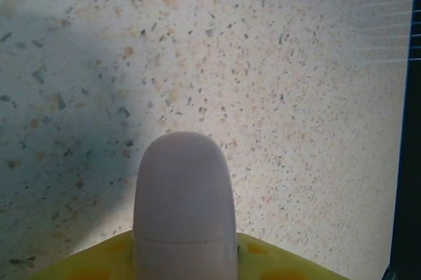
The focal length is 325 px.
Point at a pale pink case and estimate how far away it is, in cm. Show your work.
Pixel: (184, 215)
Edge pixels: (132, 231), (234, 227)
Size in pixels = √((234 − 132)² + (231 − 227)²) = 102 px
Real size ≈ 2.2 cm
Depth = focal length × real size / size in pixels = 325 × 2.2 / 102 = 7.0 cm
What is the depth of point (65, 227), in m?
0.093
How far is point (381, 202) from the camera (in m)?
0.417
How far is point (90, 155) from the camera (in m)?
0.097
